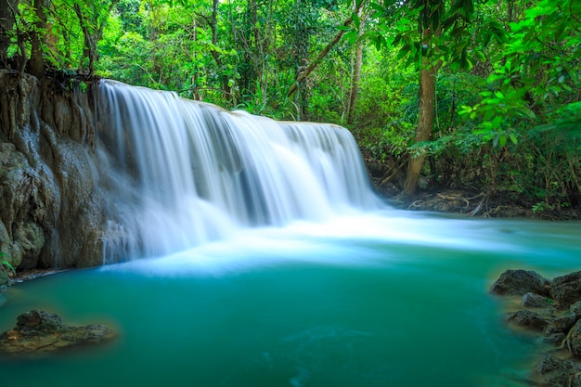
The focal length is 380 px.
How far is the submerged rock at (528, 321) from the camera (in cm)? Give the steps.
Opposite edges: (510, 314), (547, 324)
Physical size ≈ 24.4 cm
Size in the image = √((547 - 510)² + (324 - 314)²) = 38 px
Depth = focal length × physical size / size in the image = 380 × 24.4 / 38 = 244.0 cm
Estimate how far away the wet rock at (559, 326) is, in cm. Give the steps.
Opposite edges: (545, 329), (577, 320)
Physical size ≈ 19.8 cm
Size in the image = √((577 - 545)² + (329 - 320)²) = 33 px
Depth = focal length × physical size / size in the image = 380 × 19.8 / 33 = 228.0 cm
